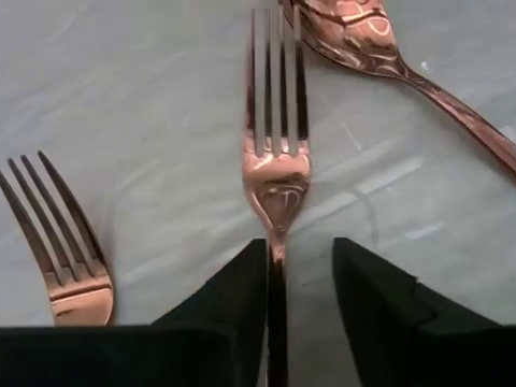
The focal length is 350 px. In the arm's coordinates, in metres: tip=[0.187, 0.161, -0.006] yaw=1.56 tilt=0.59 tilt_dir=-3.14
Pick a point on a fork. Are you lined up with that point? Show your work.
Fork: at (275, 168)
Going straight down, the gripper lands at: (302, 257)
Offset right in the image ≈ -0.008 m
Offset up in the image ≈ 0.028 m
Image right, in the arm's axes = (cos(yaw), sin(yaw)) = (cos(1.56), sin(1.56)) = (0.011, 1.000)
Image up, in the arm's axes = (-sin(yaw), cos(yaw)) = (-1.000, 0.011)
Move = offset right · image right + offset up · image up = -0.008 · (0.011, 1.000) + 0.028 · (-1.000, 0.011) = (-0.028, -0.008) m
New position = tip + move = (0.187, 0.161) + (-0.028, -0.008) = (0.159, 0.153) m
Length of the move = √((-0.028)² + (-0.008)²) = 0.029 m
Lined up (within 0.02 m)? 0.029 ≥ 0.02, so no
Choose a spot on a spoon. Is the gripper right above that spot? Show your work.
Spoon: at (345, 25)
Going straight down, the gripper lands at: (302, 257)
Offset right in the image ≈ 0.015 m
Offset up in the image ≈ 0.076 m
Image right, in the arm's axes = (cos(yaw), sin(yaw)) = (cos(1.56), sin(1.56)) = (0.011, 1.000)
Image up, in the arm's axes = (-sin(yaw), cos(yaw)) = (-1.000, 0.011)
Move = offset right · image right + offset up · image up = 0.015 · (0.011, 1.000) + 0.076 · (-1.000, 0.011) = (-0.076, 0.016) m
New position = tip + move = (0.187, 0.161) + (-0.076, 0.016) = (0.111, 0.177) m
Length of the move = √((-0.076)² + 0.016²) = 0.078 m
Lined up (within 0.02 m)? 0.078 ≥ 0.02, so no
